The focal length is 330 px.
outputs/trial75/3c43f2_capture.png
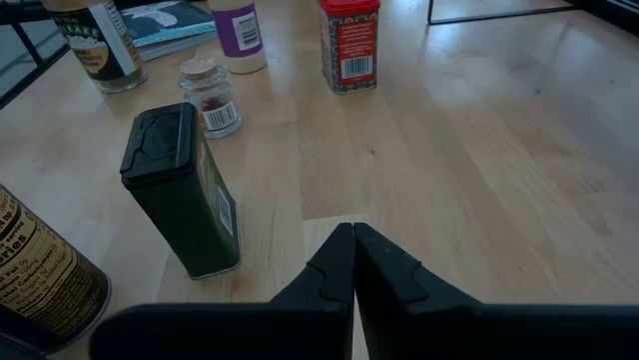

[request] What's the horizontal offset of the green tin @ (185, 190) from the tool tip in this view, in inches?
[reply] 2.8 inches left, more or less.
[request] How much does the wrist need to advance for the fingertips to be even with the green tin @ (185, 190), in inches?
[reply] Looks like 1.5 inches.
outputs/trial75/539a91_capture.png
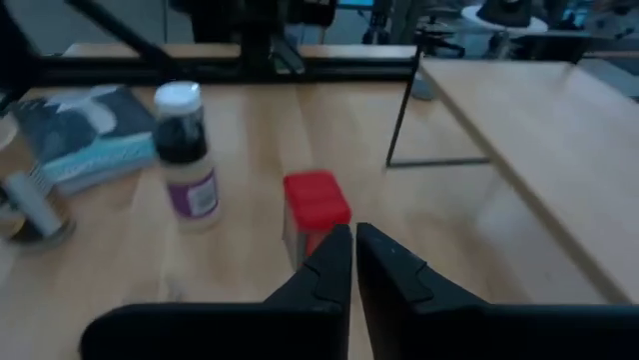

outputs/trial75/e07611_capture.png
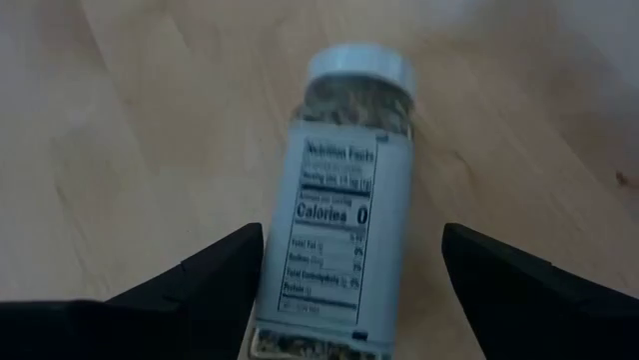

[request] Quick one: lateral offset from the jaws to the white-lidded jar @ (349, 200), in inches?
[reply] That's 0.1 inches left.
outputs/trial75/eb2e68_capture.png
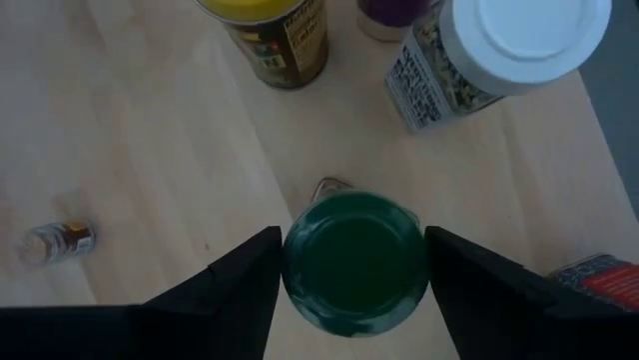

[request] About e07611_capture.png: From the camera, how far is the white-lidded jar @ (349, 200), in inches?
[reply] It's roughly 3.8 inches from the lens.
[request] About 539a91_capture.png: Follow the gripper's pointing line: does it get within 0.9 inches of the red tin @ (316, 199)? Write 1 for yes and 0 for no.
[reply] 0
